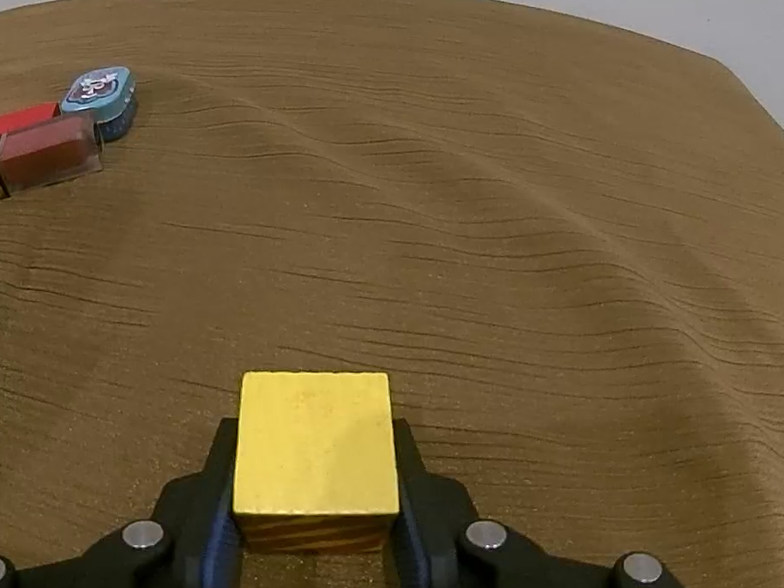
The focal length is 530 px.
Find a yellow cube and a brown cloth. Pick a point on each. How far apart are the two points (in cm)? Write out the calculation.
Yellow cube: at (316, 485), depth ≈ 8.8 cm
Brown cloth: at (625, 318), depth ≈ 15.1 cm
Offset across the image ≈ 10.4 cm
Depth offset = 15.1 − 8.8 = 6.3 cm
Total distance = √(offset across the image² + depth offset²) = √(10.4² + 6.3²) = 12.2 cm
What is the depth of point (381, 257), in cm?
17.2
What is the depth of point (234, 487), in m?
0.088
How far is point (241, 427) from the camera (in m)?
0.096
